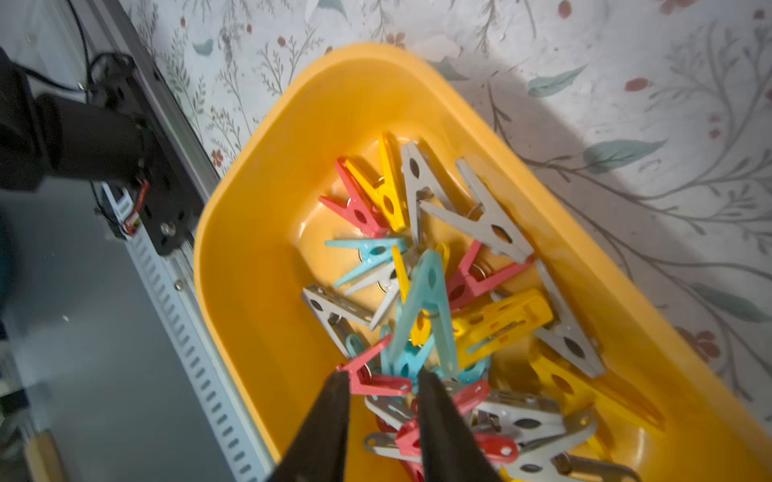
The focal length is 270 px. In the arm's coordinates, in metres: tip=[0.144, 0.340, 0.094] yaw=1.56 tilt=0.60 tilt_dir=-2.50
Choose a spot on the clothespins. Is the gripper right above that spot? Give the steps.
Clothespins: at (479, 234)
Where the gripper would land: (424, 336)
Error right in the image ≈ 0.028 m
Error up in the image ≈ 0.052 m
Image right, in the arm's axes = (cos(yaw), sin(yaw)) = (cos(1.56), sin(1.56)) = (0.011, 1.000)
Image up, in the arm's axes = (-sin(yaw), cos(yaw)) = (-1.000, 0.011)
Move = error right × image right + error up × image up = 0.028 × (0.011, 1.000) + 0.052 × (-1.000, 0.011) = (-0.052, 0.029) m
New position = tip + move = (0.144, 0.340) + (-0.052, 0.029) = (0.092, 0.369) m
Length of the move = √((-0.052)² + 0.029²) = 0.060 m
Lined up (within 0.02 m)? 0.060 ≥ 0.02, so no
